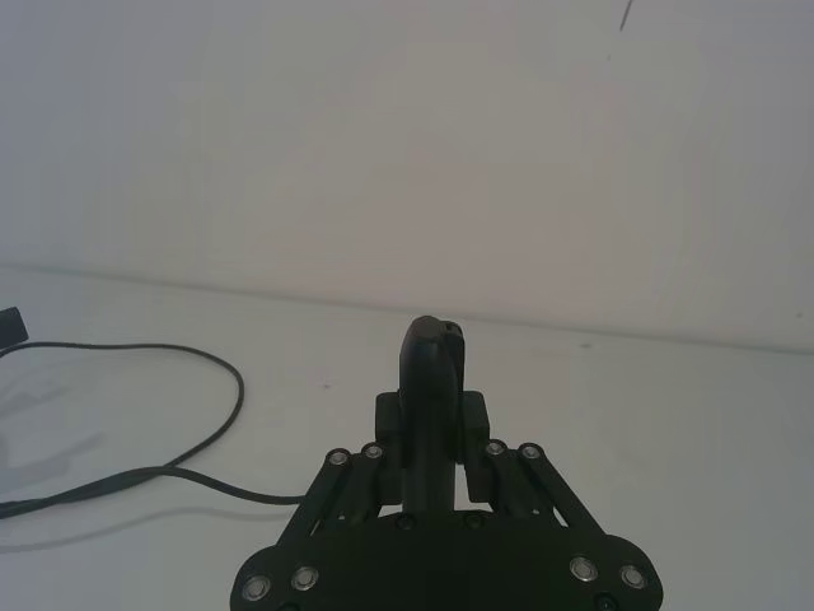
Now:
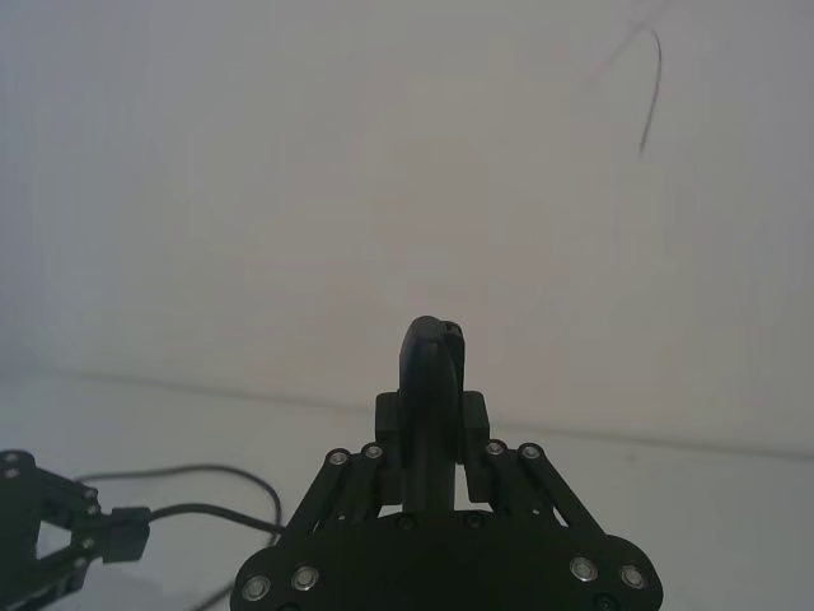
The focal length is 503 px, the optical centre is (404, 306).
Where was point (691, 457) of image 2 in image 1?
[662, 371]
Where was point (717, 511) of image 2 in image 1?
[684, 417]
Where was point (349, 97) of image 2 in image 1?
out of view
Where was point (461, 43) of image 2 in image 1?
out of view
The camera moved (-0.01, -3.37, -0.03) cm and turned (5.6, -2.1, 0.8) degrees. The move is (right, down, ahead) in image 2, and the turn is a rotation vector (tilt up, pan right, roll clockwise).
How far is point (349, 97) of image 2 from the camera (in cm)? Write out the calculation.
Match in image 1: out of view, so can't triangulate
Estimated depth ≈ 40.3 cm
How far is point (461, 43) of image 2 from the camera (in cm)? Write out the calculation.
Match in image 1: out of view, so can't triangulate
Estimated depth ≈ 37.3 cm
